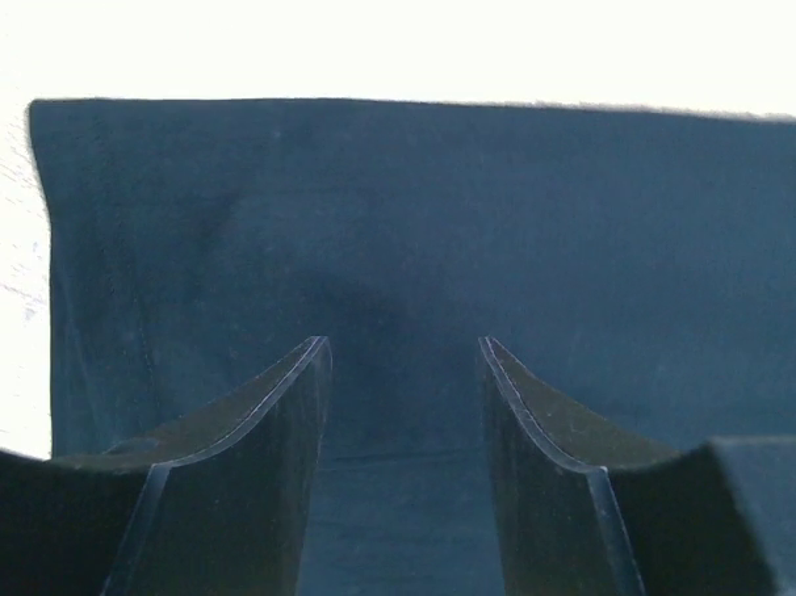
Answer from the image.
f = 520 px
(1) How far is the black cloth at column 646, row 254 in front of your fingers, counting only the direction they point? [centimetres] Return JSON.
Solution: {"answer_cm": 6.5}
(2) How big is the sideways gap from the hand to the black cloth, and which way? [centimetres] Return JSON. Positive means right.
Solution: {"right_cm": 9.9}
